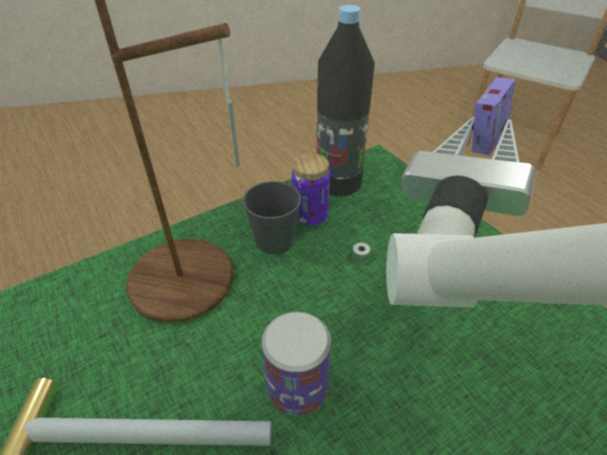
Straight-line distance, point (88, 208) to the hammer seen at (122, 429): 182.8 centimeters.
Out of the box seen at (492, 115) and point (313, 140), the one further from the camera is point (313, 140).
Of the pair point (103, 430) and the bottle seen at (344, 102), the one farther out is the bottle seen at (344, 102).
